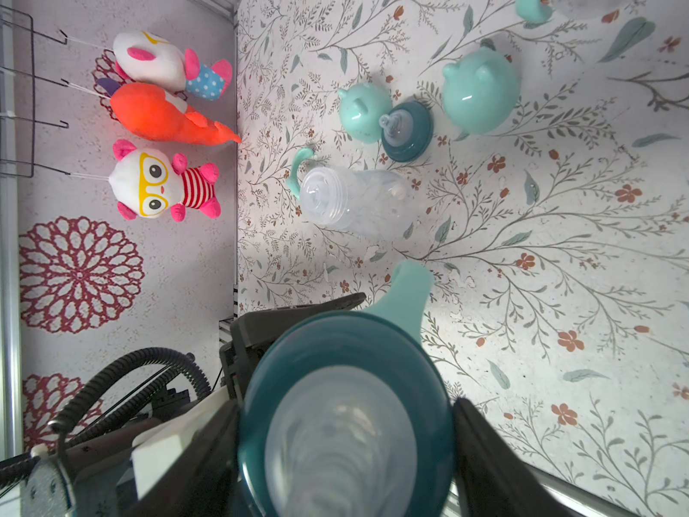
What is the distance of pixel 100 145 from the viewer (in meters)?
0.570

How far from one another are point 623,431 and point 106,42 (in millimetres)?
937

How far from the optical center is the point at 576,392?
0.838 feet

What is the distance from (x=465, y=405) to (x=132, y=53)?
70.1cm

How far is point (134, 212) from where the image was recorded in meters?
0.559

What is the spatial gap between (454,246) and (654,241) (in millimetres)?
156

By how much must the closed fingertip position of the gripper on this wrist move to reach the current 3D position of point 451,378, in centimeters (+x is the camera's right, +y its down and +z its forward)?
(12.3, 8.0, 23.8)

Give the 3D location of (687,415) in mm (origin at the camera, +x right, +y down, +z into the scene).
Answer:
(252, 108, 212)

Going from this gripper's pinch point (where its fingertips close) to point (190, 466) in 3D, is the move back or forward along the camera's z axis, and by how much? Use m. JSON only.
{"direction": "back", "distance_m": 0.027}

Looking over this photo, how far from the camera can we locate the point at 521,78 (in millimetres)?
275

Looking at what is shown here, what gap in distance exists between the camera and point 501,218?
0.292m

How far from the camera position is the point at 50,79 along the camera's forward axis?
1.649 feet

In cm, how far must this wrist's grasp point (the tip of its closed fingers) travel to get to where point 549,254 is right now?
25.8

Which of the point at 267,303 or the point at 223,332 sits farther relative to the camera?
the point at 223,332

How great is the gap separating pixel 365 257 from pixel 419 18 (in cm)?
28.8

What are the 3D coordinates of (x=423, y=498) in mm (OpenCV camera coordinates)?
(21, 60, 78)

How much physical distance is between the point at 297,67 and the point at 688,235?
0.547 metres

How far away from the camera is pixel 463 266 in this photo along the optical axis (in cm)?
32.1

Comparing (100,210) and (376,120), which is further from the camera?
(100,210)

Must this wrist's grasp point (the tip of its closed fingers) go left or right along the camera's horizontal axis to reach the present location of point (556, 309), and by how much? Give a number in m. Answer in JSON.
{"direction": "right", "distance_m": 0.193}

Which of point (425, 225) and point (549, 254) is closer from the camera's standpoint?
point (549, 254)

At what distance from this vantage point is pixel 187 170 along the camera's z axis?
0.603m

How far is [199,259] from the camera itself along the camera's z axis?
72.3 centimetres

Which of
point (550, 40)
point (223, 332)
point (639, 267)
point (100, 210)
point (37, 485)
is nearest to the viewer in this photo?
point (37, 485)

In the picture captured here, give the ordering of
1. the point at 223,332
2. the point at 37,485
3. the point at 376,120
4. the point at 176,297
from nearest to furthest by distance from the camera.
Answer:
the point at 37,485
the point at 376,120
the point at 176,297
the point at 223,332

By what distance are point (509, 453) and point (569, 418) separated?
0.263 meters

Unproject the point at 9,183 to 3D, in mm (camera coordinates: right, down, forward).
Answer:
(-540, -113, 466)
